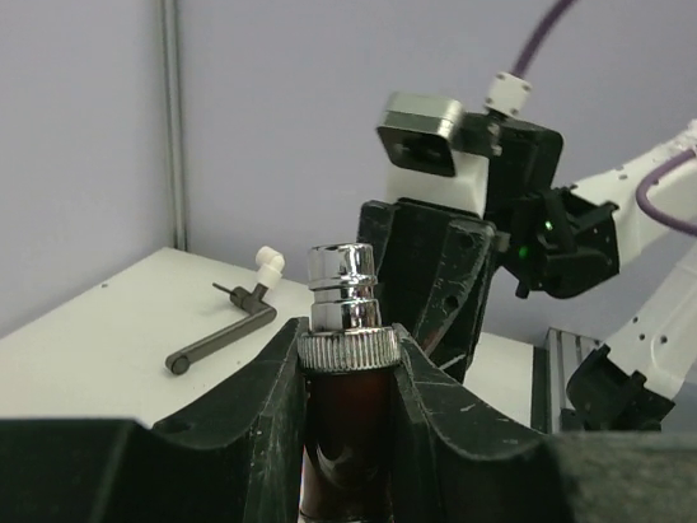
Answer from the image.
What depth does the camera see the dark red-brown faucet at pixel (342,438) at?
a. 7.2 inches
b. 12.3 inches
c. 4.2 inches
c
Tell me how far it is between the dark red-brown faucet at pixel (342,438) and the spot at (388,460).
0.5 inches
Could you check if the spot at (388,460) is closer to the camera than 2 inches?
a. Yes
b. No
b
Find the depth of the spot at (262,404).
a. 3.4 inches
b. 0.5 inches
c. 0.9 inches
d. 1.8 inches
a
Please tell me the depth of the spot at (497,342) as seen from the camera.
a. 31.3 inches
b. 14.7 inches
a
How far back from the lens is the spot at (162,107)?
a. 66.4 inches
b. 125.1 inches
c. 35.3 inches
c
